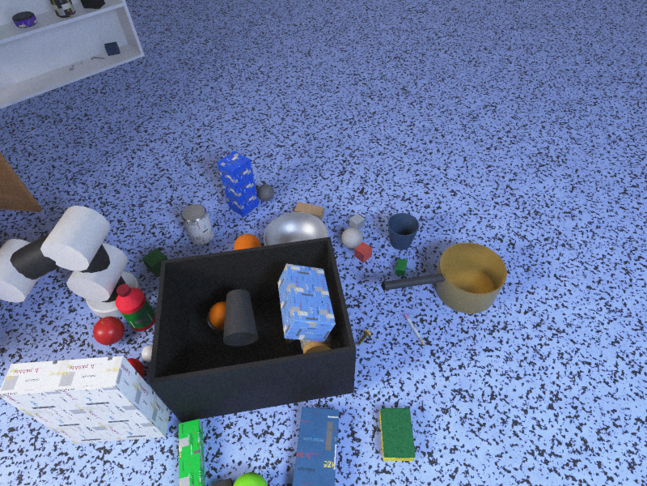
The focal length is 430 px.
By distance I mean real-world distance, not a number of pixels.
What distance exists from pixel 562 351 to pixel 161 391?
3.068 ft

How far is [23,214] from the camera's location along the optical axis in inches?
56.47

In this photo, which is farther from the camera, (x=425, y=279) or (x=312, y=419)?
(x=425, y=279)

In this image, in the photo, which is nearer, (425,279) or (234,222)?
(425,279)

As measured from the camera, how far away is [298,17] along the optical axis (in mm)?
2377

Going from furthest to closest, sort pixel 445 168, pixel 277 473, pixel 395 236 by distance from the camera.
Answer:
pixel 445 168 > pixel 395 236 > pixel 277 473

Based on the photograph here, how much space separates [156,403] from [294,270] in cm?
40.9

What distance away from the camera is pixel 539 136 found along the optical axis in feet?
5.335

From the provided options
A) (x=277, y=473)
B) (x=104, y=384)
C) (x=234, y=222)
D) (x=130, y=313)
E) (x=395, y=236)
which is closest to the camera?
(x=104, y=384)

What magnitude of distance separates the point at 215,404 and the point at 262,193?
0.692 metres

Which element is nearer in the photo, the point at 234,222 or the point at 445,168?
the point at 234,222

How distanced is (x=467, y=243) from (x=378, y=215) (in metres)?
0.314

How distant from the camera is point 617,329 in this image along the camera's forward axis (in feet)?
3.610

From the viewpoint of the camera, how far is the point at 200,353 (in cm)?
108.7

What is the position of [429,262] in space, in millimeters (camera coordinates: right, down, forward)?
(310, 55, 1257)

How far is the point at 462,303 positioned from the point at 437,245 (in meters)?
0.238

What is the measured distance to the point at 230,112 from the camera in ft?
5.866

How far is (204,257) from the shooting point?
100.9 centimetres

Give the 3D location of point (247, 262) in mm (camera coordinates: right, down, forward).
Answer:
(-183, 46, 1045)

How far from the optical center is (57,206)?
57.29 inches

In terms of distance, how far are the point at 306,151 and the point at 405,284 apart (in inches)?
29.24

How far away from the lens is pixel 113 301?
1157 mm

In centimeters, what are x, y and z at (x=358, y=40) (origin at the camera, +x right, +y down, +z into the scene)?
(17.8, -102.5, 218.1)
